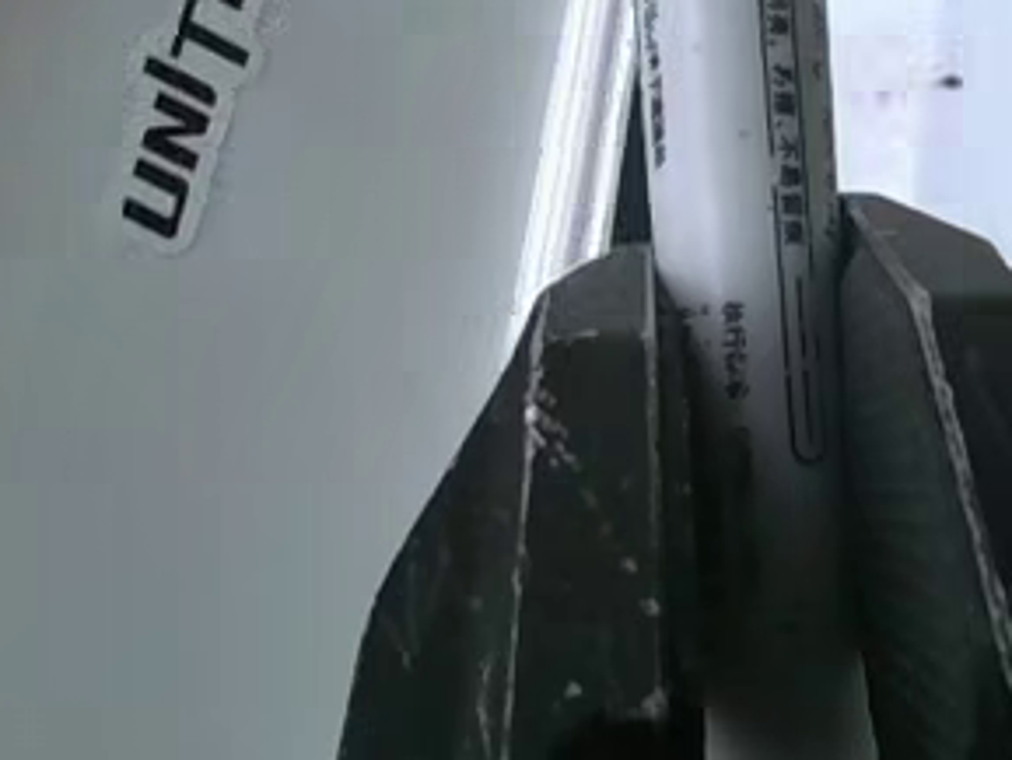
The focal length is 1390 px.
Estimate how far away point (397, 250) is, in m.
0.160
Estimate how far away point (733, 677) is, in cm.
8.3
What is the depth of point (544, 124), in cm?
17.1
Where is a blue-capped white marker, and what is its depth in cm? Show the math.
Location: (723, 64)
Edges: (648, 208), (840, 194)
Span in the image = sqrt((840 - 648)^2 + (208 - 194)^2) = 193 px
True span: about 1.3 cm
Distance = focal length * true span / span in the image = 1390 * 1.3 / 193 = 9.4 cm
